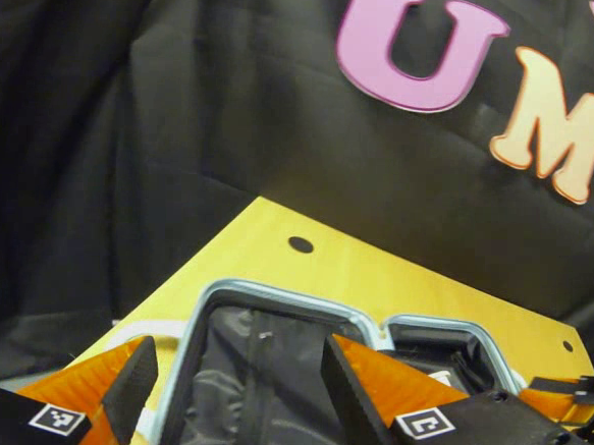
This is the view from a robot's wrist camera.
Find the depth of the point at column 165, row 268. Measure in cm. 85.6 cm
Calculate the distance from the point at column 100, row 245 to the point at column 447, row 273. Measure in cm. 90.1 cm
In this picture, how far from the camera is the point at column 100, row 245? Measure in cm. 76.2 cm
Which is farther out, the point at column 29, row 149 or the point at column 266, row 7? the point at column 266, row 7
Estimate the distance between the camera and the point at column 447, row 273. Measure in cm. 73.3 cm
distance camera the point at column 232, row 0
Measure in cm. 53.7 cm
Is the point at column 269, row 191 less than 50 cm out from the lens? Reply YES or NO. NO
